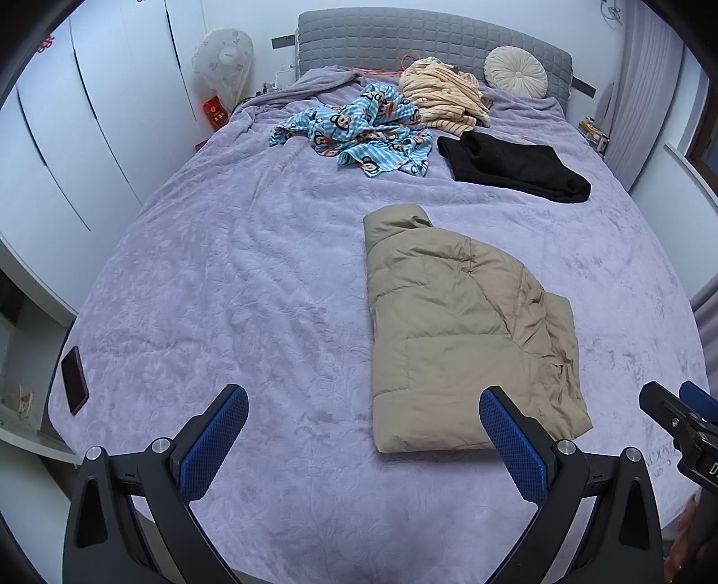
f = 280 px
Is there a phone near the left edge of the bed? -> Yes, a dark one.
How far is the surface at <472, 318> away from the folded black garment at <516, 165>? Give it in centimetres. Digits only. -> 63.9
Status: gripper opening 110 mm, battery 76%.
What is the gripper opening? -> The gripper opening is 110 mm.
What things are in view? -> Bed, headboard, clothes, round cushion, phone, white cabinets, curtains, gripper jaws.
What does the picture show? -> A bed with a pale purple cover holds a folded tan puffer jacket and several other garments, with black and blue gripper jaws in the foreground.
